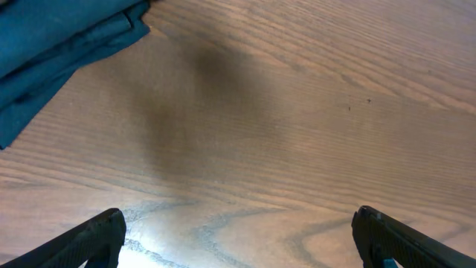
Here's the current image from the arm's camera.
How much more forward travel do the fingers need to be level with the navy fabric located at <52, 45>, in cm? 14.9
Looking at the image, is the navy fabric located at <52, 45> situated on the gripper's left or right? left
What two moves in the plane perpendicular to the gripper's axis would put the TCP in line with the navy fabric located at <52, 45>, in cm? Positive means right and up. (-16.2, 5.0)
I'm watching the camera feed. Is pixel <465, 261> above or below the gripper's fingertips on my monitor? below
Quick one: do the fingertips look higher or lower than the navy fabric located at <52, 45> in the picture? lower
